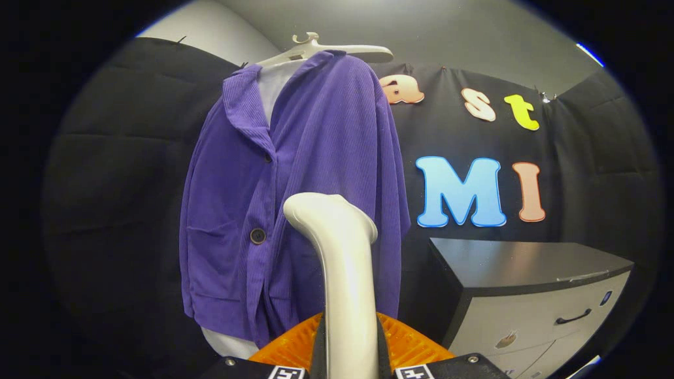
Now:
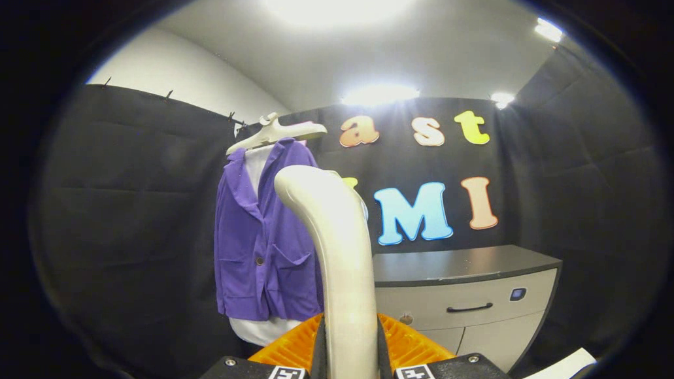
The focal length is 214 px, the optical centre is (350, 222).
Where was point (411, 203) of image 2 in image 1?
[462, 178]
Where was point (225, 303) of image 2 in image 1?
[193, 303]
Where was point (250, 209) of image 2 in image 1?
[253, 133]
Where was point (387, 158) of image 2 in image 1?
[433, 123]
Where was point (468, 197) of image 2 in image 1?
[519, 183]
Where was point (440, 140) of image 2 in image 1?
[491, 116]
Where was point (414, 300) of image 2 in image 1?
[519, 315]
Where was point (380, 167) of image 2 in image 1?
[425, 131]
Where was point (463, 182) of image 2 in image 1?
[515, 166]
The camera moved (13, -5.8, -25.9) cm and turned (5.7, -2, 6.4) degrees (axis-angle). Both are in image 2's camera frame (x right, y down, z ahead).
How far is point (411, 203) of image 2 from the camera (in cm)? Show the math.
Same point in image 1: (462, 178)
Lens distortion: too large to triangulate
Depth by eye: about 98.6 cm
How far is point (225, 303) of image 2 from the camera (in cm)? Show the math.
Same point in image 1: (193, 303)
Lens distortion: too large to triangulate
Depth by eye: about 52.8 cm
